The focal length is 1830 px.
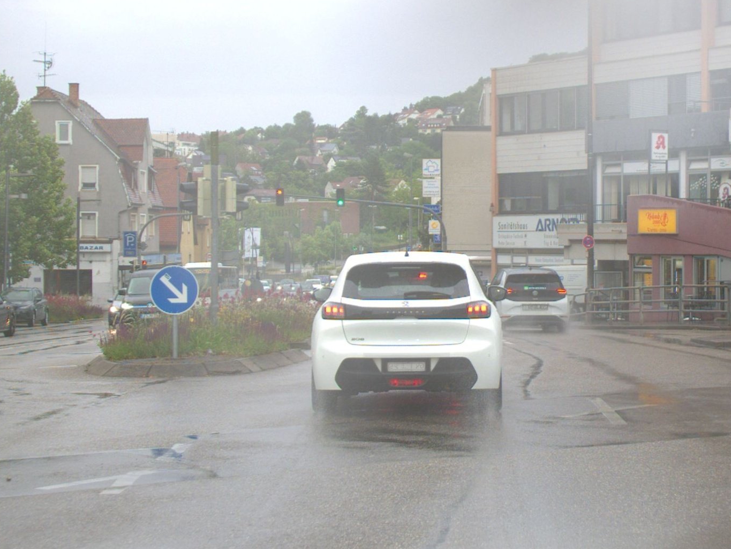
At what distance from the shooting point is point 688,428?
15.0 metres

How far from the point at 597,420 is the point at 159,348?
28.2 feet

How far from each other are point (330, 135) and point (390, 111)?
0.81m

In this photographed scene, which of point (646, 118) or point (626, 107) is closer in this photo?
point (646, 118)

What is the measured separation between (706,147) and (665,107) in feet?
34.9

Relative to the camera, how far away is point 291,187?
22600mm

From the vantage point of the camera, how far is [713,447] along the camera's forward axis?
533 inches

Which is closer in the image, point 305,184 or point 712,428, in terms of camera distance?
point 712,428

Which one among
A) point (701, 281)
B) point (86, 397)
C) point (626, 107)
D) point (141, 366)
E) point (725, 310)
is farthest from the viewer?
point (626, 107)

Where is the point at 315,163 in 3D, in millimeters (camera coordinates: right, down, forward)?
(-619, -1360, 22567)

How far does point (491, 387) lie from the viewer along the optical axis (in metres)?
15.2

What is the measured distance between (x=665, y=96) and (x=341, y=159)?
56.6 meters

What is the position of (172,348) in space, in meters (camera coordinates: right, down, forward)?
(-2.43, 0.92, 23.11)

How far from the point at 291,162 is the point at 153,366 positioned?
9.80ft

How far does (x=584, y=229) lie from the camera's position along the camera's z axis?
231 ft

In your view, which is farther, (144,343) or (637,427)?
(144,343)

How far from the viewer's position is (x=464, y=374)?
15.2 meters

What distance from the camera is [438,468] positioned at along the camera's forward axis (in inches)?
485

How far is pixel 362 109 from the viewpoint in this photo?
73.6 feet

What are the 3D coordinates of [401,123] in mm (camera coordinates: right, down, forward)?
(440, -1836, 22506)

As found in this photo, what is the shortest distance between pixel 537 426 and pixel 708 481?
349cm

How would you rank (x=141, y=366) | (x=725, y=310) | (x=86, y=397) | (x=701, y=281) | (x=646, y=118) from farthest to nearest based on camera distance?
(x=646, y=118) > (x=701, y=281) > (x=725, y=310) > (x=141, y=366) > (x=86, y=397)

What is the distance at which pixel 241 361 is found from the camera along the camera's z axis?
73.8 ft
